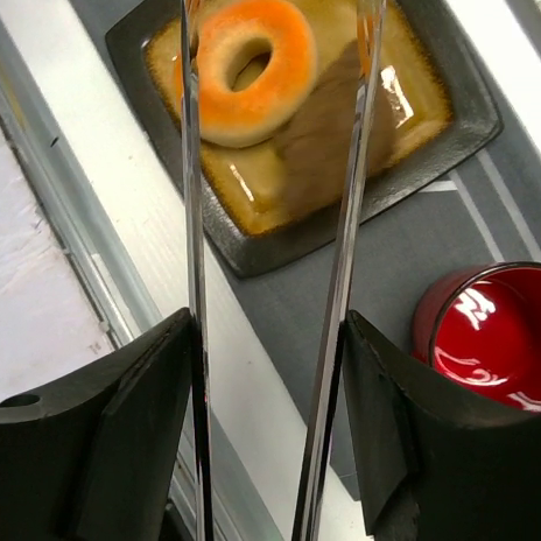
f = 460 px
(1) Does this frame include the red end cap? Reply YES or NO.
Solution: NO
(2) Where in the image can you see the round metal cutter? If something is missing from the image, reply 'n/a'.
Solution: n/a
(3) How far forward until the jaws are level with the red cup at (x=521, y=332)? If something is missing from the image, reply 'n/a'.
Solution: Approx. 7.0 cm
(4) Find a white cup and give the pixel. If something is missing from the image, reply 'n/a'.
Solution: n/a
